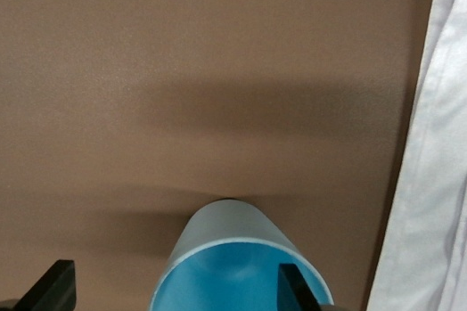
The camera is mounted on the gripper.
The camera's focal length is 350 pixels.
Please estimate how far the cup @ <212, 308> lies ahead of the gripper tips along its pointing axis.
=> 0.027 m
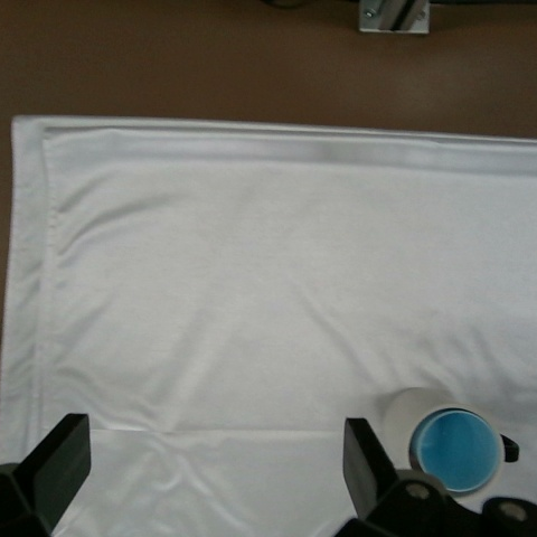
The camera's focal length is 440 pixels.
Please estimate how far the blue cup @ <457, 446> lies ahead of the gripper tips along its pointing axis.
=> 0.258 m
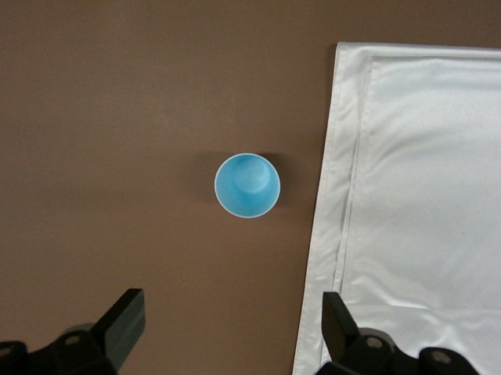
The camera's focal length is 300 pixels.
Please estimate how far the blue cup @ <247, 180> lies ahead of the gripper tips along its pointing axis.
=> 0.272 m
